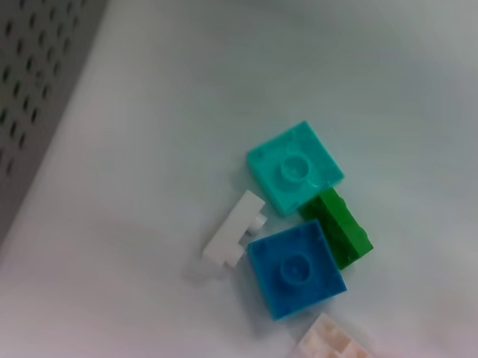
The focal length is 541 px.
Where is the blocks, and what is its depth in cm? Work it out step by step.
Pixel: (294, 167)
Edge pixels: (261, 189), (324, 147)
Apparent size = √((324 − 261)² + (189 − 147)²) = 76 px
Real size ≈ 3.4 cm
Depth = focal length × real size ÷ apparent size = 541 × 3.4 ÷ 76 = 24.2 cm
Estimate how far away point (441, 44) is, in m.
0.280
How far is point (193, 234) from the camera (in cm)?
22.8
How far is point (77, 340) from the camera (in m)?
0.208
